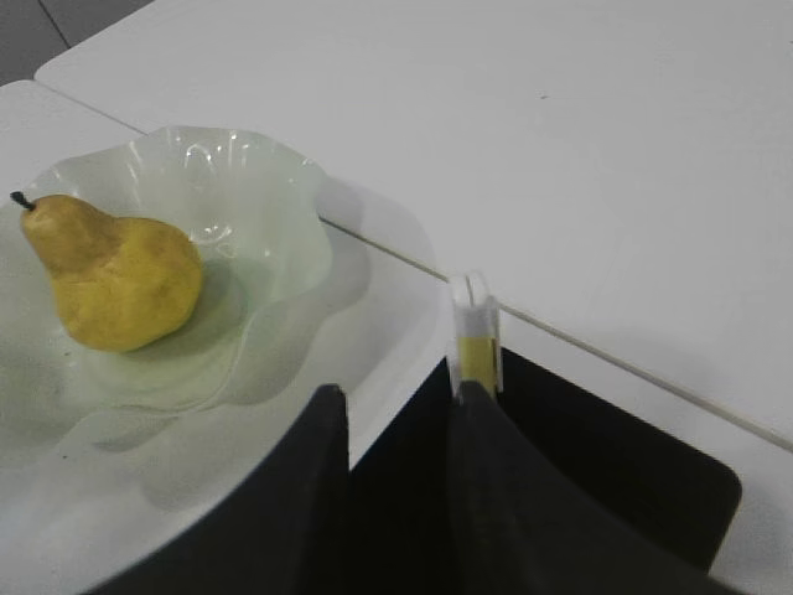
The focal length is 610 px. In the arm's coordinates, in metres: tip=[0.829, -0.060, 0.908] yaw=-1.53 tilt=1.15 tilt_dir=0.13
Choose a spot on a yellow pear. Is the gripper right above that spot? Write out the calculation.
Yellow pear: pixel (125, 273)
Going straight down, the gripper lands at: (422, 477)
Gap right in the picture ~ -0.143 m
Gap up in the picture ~ 0.132 m
Picture right, in the arm's axes = (cos(yaw), sin(yaw)) = (cos(-1.53), sin(-1.53)) = (0.041, -0.999)
Picture up, in the arm's axes = (-sin(yaw), cos(yaw)) = (0.999, 0.041)
Move = gap right * picture right + gap up * picture up = -0.143 * (0.041, -0.999) + 0.132 * (0.999, 0.041) = (0.126, 0.148) m
Goal = tip + move = (0.829, -0.060) + (0.126, 0.148) = (0.955, 0.088) m
Length of the move = sqrt(0.126**2 + 0.148**2) = 0.194 m
Lined up (within 0.02 m)? 0.194 >= 0.02, so no
